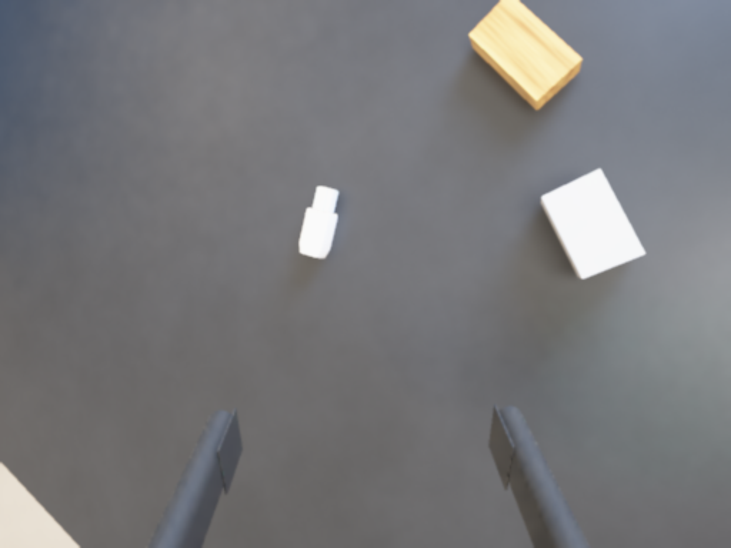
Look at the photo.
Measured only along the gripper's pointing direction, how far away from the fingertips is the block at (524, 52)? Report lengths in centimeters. Roughly 11.7 centimeters
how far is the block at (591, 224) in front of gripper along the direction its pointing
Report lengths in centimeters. Roughly 6.5 centimeters
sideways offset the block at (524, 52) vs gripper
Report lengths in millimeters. Right by 84 millimeters
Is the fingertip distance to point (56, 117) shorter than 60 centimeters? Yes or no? Yes
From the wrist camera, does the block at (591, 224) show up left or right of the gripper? Right
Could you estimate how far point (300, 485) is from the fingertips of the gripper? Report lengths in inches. Roughly 6.4 inches
